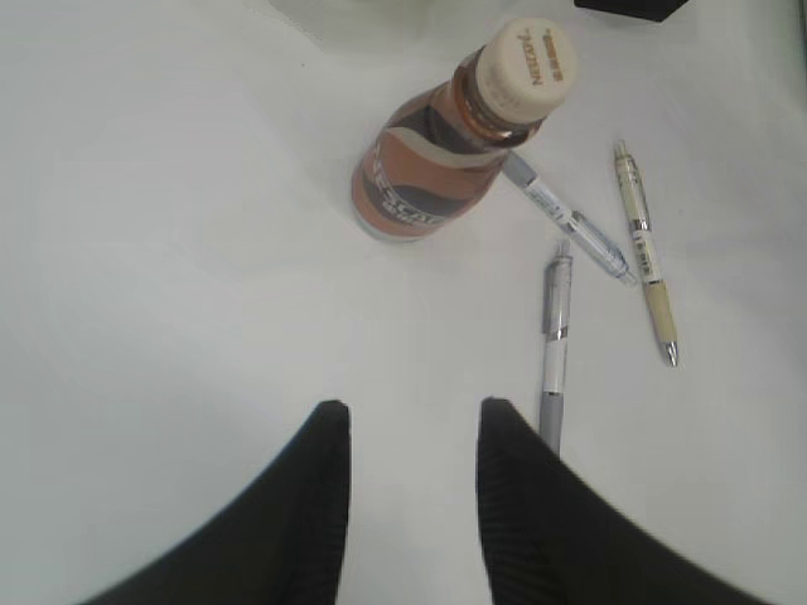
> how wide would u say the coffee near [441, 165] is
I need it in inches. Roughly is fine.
2 inches.
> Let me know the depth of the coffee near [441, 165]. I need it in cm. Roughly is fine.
26 centimetres.
